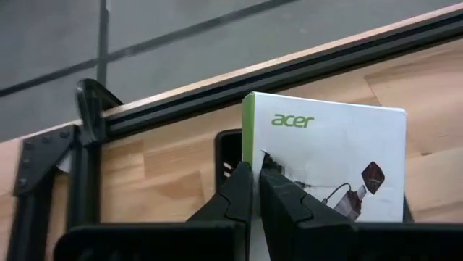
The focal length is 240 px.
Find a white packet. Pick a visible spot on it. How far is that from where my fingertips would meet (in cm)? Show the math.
Where the fingertips would meet: pixel (255, 174), depth: about 11.0 cm
White packet: pixel (333, 159), depth: about 11.0 cm
Forward = object depth - fingertip depth = 11.0 - 11.0 = 0.0 cm
Right of the fingertips: about 3.7 cm
Down from the fingertips: about -0.7 cm
Total distance = sqrt(forward^2 + right^2 + down^2) = sqrt(0.0^2 + 3.7^2 + (-0.7)^2) = 3.8 cm
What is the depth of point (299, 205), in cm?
6.6
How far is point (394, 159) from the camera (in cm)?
11.6
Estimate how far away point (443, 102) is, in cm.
25.7
